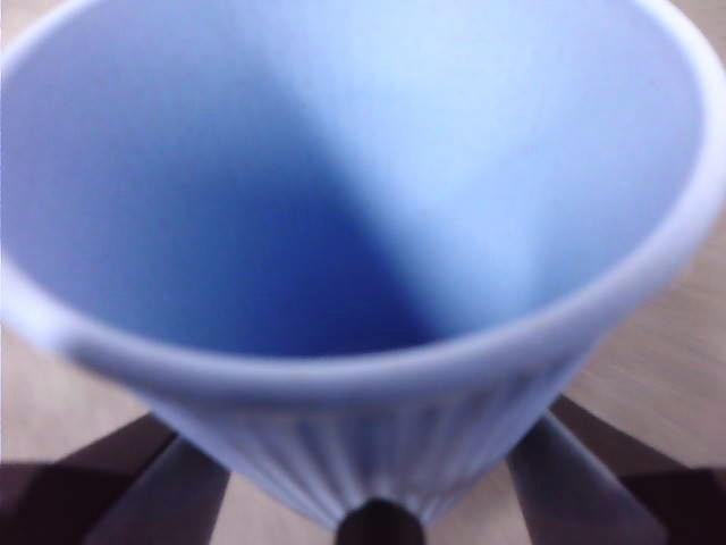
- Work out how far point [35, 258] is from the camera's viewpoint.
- 6.3 centimeters
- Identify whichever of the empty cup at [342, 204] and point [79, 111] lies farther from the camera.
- The empty cup at [342, 204]
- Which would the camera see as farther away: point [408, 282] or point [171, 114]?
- Point [408, 282]
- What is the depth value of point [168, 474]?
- 8.7 centimeters
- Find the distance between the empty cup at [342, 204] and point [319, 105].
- 2.5 centimeters
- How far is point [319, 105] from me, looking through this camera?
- 10.0 centimeters
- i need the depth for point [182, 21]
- 8.1 centimeters
